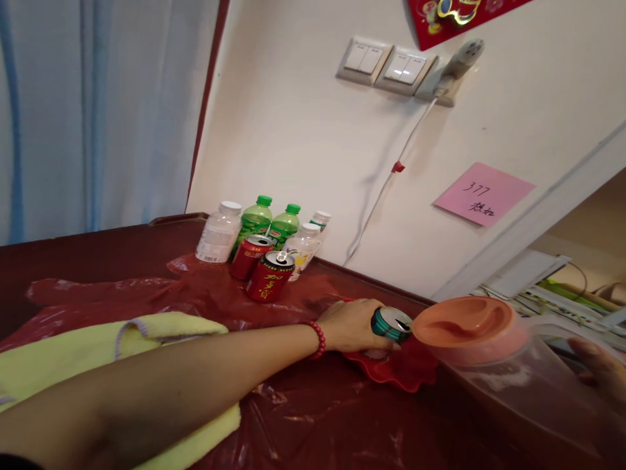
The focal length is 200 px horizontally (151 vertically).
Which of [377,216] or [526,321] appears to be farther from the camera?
[377,216]

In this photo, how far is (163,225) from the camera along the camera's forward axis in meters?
0.548

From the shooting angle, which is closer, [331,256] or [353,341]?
[353,341]

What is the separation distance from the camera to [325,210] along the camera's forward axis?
55.0cm

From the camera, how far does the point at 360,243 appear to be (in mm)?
567

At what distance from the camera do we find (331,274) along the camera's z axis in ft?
1.812

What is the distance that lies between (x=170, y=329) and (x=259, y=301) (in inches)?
5.89

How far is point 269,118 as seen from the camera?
0.503m

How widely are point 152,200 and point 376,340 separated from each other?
0.611 meters

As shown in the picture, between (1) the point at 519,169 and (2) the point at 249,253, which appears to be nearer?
(2) the point at 249,253

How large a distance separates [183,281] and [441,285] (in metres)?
0.631

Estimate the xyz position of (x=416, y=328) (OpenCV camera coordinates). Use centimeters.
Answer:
(14.4, 17.2, 28.6)

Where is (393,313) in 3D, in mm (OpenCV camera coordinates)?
(136, 172, 342)

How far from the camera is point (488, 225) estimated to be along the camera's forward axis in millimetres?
488

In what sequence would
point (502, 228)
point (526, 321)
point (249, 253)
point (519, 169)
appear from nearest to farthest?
point (526, 321) < point (249, 253) < point (519, 169) < point (502, 228)

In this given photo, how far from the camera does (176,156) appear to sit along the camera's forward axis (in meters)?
0.484

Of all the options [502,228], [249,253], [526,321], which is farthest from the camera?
[502,228]

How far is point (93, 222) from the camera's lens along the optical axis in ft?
1.428

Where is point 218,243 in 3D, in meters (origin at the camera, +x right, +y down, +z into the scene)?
(-0.188, 0.022, 0.409)

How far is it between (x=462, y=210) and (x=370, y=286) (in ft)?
1.097

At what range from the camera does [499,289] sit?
0.579m

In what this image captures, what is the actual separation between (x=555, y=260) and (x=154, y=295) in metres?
0.891

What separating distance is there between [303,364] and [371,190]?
18.55 inches
